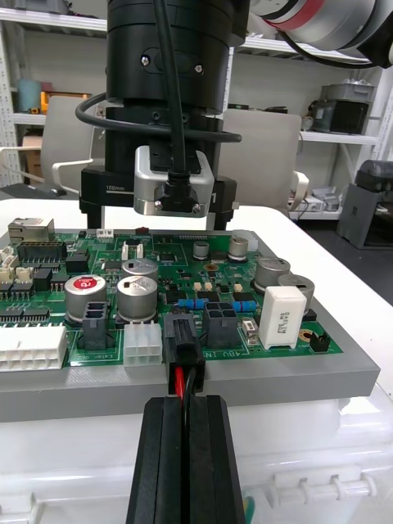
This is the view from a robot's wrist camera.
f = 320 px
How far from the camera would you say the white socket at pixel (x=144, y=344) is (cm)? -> Approx. 11.7 cm.
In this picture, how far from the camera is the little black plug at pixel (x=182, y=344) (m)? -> Approx. 0.115 m.
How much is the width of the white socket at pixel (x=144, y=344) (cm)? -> Approx. 1.4 cm.
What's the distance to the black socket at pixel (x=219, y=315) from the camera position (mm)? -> Approx. 131 mm.
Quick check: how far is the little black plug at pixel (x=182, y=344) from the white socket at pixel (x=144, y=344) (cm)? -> Approx. 1.4 cm.
